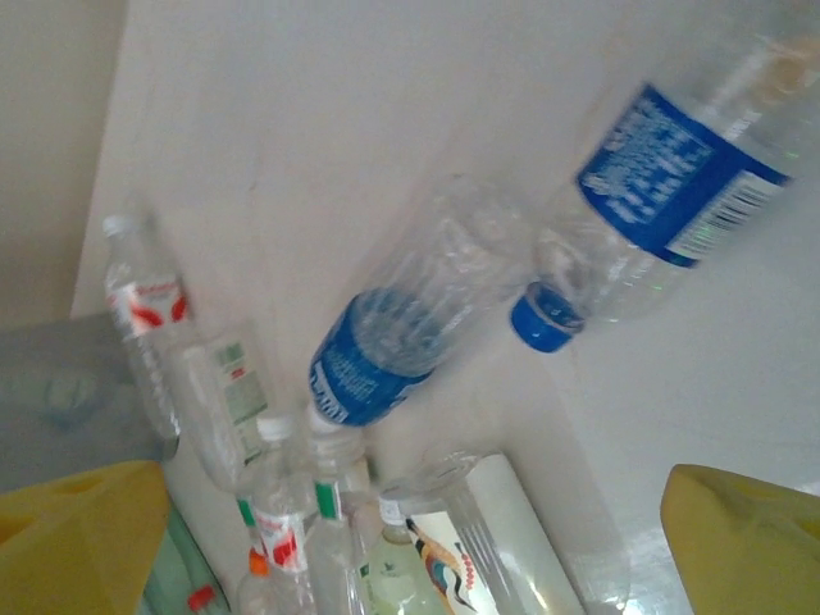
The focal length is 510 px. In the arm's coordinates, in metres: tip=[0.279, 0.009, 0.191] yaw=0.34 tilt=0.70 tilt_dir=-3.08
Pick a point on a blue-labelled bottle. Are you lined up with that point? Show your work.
Blue-labelled bottle: pixel (598, 253)
Spot straight below the gripper: (662, 296)
Error right in the picture ≈ -0.013 m
Error up in the picture ≈ 0.026 m
Picture right, in the arm's axes = (cos(yaw), sin(yaw)) = (cos(0.34), sin(0.34)) = (0.943, 0.333)
Picture up, in the arm's axes = (-sin(yaw), cos(yaw)) = (-0.333, 0.943)
Move = error right × picture right + error up × picture up = -0.013 × (0.943, 0.333) + 0.026 × (-0.333, 0.943) = (-0.021, 0.020) m
New position = tip + move = (0.279, 0.009) + (-0.021, 0.020) = (0.258, 0.029) m
Distance to move = √((-0.021)² + 0.020²) = 0.029 m
Lined up (within 0.02 m)? 0.029 ≥ 0.02, so no
